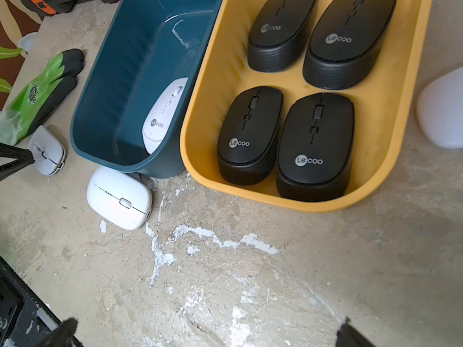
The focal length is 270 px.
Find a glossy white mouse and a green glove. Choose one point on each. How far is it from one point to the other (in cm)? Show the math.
Glossy white mouse: pixel (159, 117), depth ≈ 30.6 cm
Green glove: pixel (25, 114), depth ≈ 50.6 cm
Gap across the image ≈ 29.2 cm
Depth gap = 50.6 − 30.6 = 20.0 cm
Total distance = √(gap across the image² + depth gap²) = √(29.2² + 20.0²) = 35.4 cm
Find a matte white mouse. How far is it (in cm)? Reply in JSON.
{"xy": [120, 198], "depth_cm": 31.4}
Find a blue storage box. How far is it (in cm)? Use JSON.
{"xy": [151, 52], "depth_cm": 38.7}
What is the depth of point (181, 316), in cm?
26.8
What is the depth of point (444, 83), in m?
0.20
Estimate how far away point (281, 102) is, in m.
0.25
